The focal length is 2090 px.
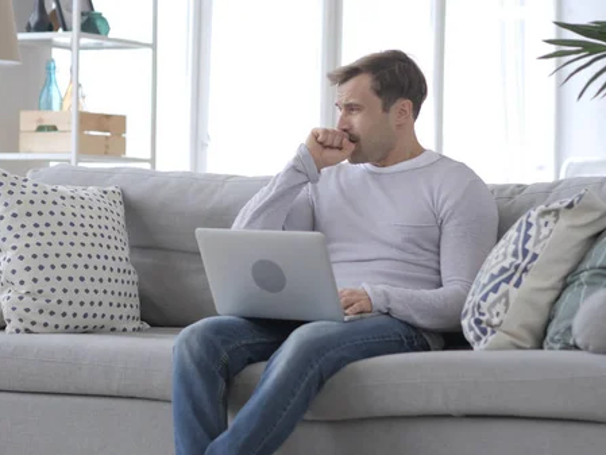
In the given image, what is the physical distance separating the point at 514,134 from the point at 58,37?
3586mm

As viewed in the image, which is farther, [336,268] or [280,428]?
[336,268]

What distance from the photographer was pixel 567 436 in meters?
4.08

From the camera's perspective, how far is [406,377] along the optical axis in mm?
4271

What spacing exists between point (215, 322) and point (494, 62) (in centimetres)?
718

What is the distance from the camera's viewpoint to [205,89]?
34.6 ft

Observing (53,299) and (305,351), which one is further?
(53,299)

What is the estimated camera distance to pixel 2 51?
7113 millimetres

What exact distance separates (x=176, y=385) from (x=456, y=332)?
954mm

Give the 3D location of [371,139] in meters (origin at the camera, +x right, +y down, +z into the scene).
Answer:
(0.17, -0.22, 5.19)

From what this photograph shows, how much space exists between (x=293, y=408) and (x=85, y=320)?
4.24 ft

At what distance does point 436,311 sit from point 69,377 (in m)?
0.89

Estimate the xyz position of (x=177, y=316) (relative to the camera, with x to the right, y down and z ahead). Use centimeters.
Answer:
(-35, 25, 576)

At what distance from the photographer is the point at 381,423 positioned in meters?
4.36

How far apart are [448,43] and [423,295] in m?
6.83

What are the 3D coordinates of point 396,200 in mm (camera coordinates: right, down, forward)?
(227, -66, 5083)

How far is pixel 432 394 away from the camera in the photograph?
4225 mm

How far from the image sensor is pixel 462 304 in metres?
4.71

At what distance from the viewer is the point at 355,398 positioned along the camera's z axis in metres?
4.33

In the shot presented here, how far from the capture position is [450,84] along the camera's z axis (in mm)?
11456
